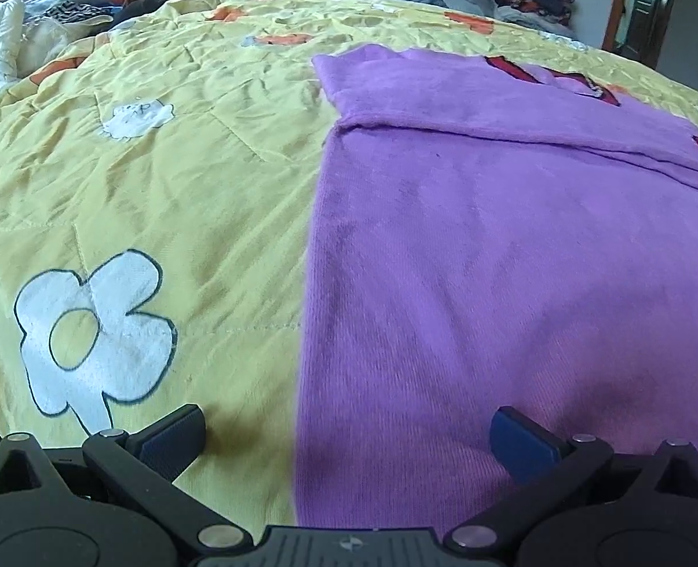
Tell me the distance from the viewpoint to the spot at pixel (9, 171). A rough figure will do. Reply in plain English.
Along the camera's viewing axis, the spot at pixel (9, 171) is 26 cm out.
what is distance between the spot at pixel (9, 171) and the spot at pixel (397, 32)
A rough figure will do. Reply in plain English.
The vector from the spot at pixel (9, 171) to the spot at pixel (397, 32) has a length of 48 cm.
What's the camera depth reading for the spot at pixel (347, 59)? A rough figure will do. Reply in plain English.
The scene depth at the spot at pixel (347, 59) is 38 cm.
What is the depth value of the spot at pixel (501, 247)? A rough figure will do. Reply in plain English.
In this image, the depth of the spot at pixel (501, 247) is roughly 21 cm.
